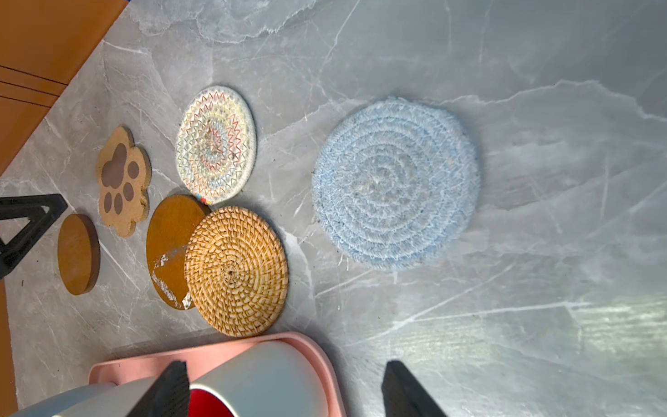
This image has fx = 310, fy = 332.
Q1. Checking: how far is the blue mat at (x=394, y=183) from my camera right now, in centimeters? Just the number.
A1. 20.8

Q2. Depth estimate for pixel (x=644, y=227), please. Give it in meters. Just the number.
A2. 0.165

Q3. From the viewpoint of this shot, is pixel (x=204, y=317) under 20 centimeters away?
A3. no

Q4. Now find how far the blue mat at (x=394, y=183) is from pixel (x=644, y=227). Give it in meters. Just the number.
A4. 0.116

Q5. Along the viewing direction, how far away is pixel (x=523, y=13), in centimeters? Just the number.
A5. 18.2

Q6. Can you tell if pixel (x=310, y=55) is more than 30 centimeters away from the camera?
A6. no

